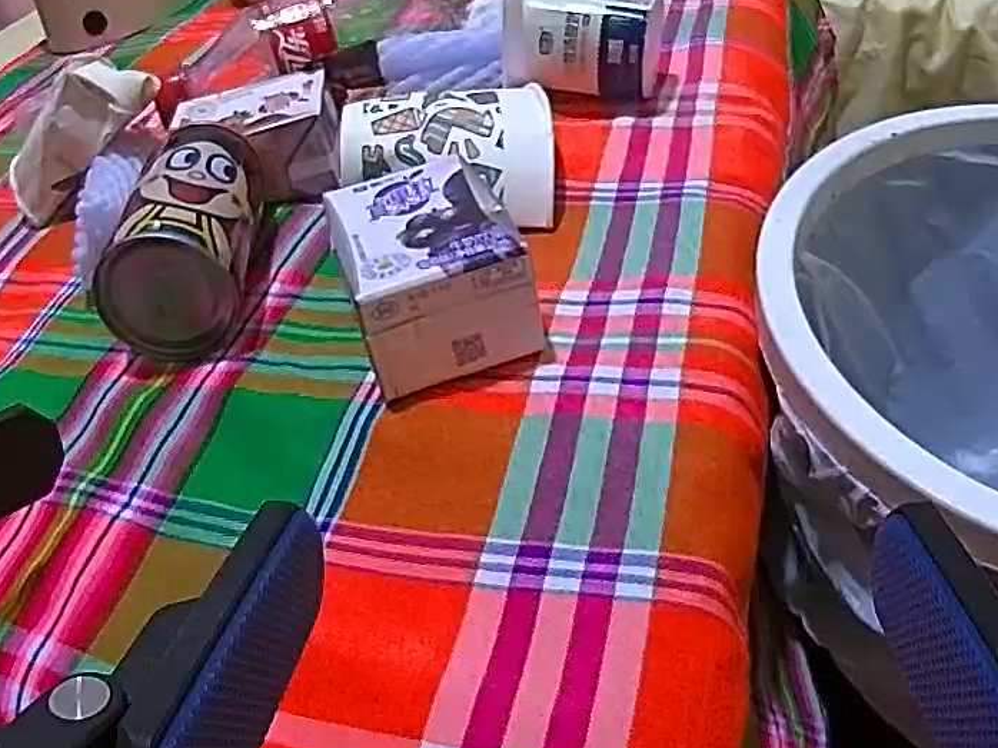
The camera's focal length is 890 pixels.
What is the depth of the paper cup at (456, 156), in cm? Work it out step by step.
Actual size ≈ 7.8 cm
Edges: (339, 156), (554, 156)
Size in the image = 554 − 339 = 215 px
Distance from the camera = focal length × actual size ÷ size in the image = 890 × 7.8 ÷ 215 = 32.3 cm
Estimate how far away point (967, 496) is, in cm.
19.6
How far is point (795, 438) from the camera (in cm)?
24.6
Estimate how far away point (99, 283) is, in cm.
25.5
